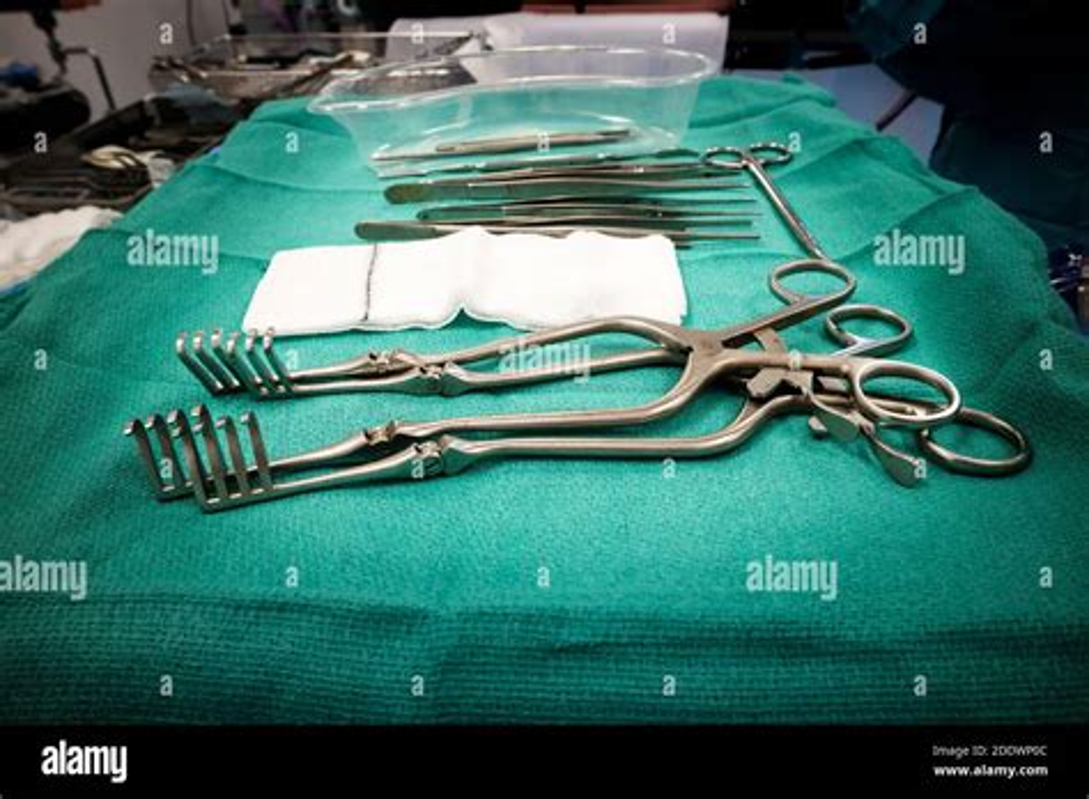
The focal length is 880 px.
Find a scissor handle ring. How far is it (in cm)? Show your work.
Location: (979, 462)
Edges: (920, 444), (1030, 448)
Apparent size = √((1030 − 920)² + (448 − 444)²) = 110 px
Actual size ≈ 3.1 cm
Depth = focal length × actual size ÷ apparent size = 880 × 3.1 ÷ 110 = 24.8 cm
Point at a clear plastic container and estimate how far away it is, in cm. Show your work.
Location: (518, 106)
Edges: (315, 111), (697, 92)
Apparent size = √((697 − 315)² + (111 − 92)²) = 382 px
Actual size ≈ 20.2 cm
Depth = focal length × actual size ÷ apparent size = 880 × 20.2 ÷ 382 = 46.5 cm
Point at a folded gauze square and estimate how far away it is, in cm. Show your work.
Location: (469, 283)
Edges: (253, 297), (676, 274)
Apparent size = √((676 − 253)² + (297 − 274)²) = 424 px
Actual size ≈ 16.0 cm
Depth = focal length × actual size ÷ apparent size = 880 × 16.0 ÷ 424 = 33.2 cm
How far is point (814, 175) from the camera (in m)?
0.42
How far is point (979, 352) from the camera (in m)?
0.29
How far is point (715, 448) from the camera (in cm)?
25.7
